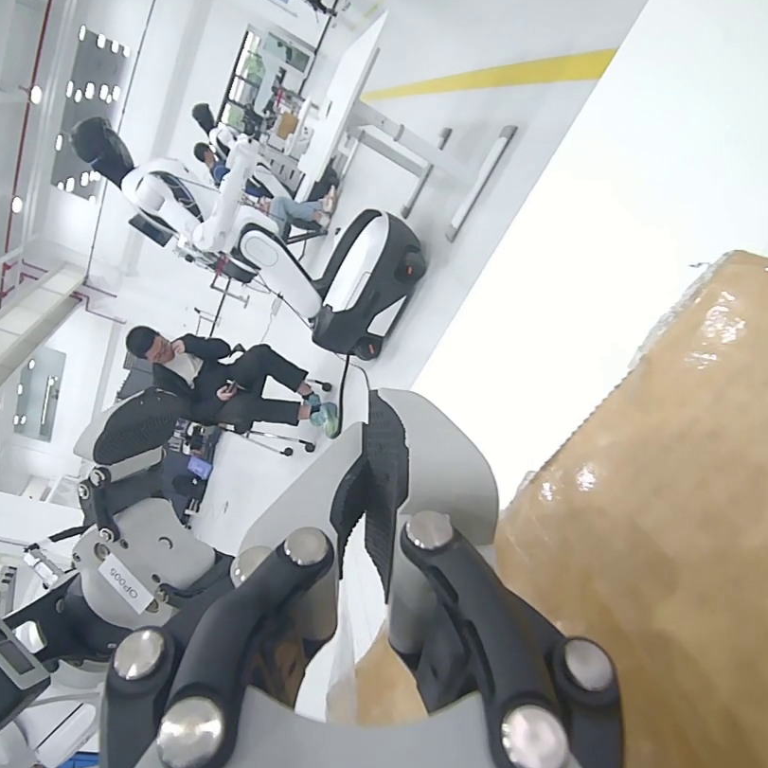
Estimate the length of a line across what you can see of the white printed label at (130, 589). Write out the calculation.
Actual size: about 3.4 cm
Edges: (103, 560), (147, 606)
Apparent size = sqrt((147 - 103)^2 + (606 - 560)^2) = 64 px
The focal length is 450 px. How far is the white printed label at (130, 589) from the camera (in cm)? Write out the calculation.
Distance from the camera = focal length * actual size / apparent size = 450 * 3.4 / 64 = 23.9 cm
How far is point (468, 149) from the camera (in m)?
2.05
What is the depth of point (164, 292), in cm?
654.2
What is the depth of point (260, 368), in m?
2.34
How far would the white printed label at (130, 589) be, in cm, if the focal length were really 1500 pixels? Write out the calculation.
Distance from the camera = focal length * actual size / apparent size = 1500 * 3.4 / 64 = 79.7 cm
